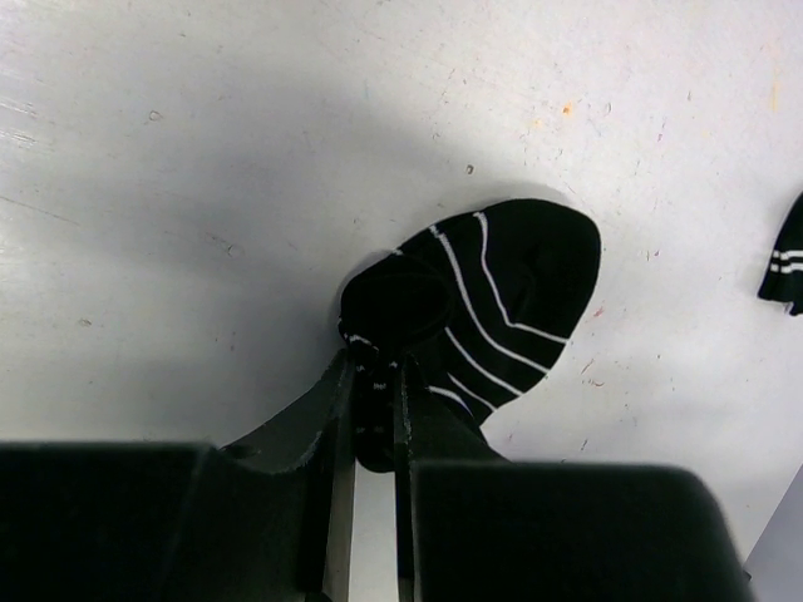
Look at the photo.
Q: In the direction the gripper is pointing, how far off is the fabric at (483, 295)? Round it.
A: 3 centimeters
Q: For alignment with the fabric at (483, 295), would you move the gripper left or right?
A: right
